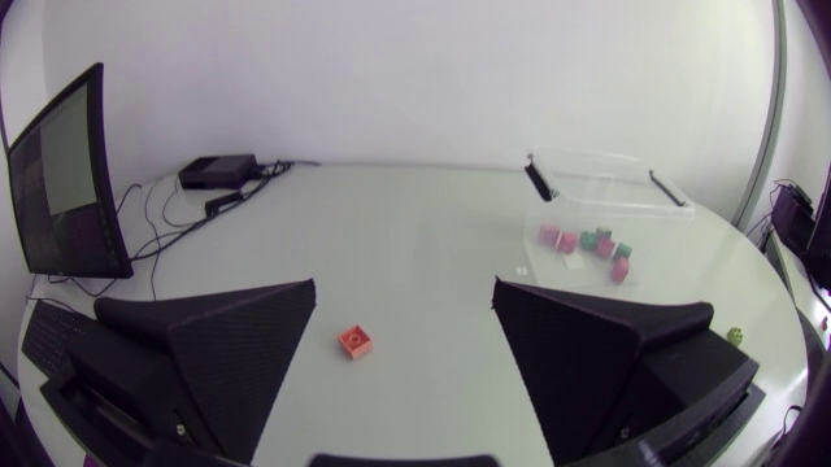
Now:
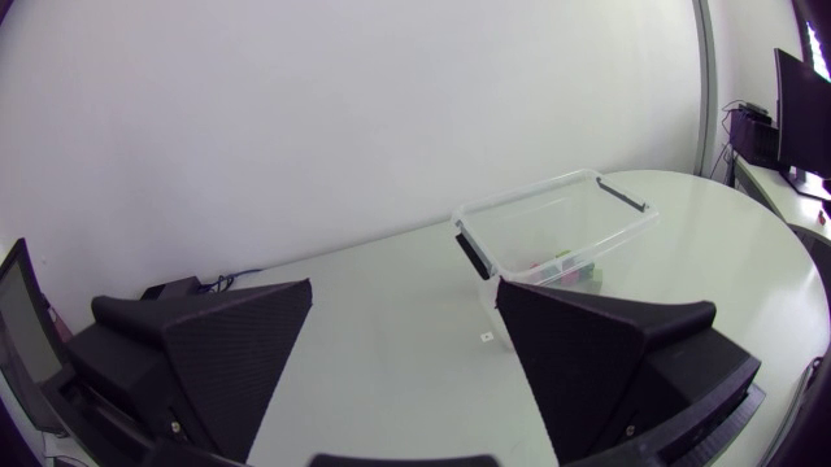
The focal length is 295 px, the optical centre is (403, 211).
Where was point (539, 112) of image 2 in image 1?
[613, 105]
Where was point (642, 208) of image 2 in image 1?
[681, 205]
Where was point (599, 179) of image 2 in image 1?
[651, 172]
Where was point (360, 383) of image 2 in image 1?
[395, 275]
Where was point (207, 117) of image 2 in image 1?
[314, 12]
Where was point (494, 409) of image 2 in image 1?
hidden
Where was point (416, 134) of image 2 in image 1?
[502, 83]
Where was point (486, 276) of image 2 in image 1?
[548, 198]
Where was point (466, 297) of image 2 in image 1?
[510, 234]
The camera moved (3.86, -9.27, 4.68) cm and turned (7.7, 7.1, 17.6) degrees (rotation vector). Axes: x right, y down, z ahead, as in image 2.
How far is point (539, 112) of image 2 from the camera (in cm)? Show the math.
Same point in image 1: (613, 105)
Lens distortion: too large to triangulate
Depth by eye ≈ 68.9 cm
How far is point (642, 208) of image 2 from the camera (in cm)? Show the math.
Same point in image 1: (681, 205)
Lens distortion: too large to triangulate
Depth by eye ≈ 34.1 cm
